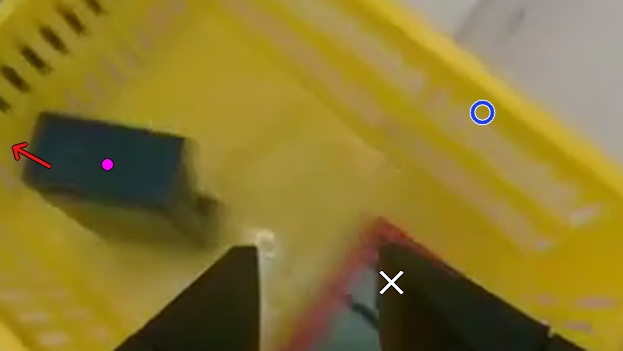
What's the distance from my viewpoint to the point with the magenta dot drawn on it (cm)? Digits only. 14
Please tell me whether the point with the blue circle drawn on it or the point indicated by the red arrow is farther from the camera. point indicated by the red arrow
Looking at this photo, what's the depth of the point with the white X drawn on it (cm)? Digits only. 10
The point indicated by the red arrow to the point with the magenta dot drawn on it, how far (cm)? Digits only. 6
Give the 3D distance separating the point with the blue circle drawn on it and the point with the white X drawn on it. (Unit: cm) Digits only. 8
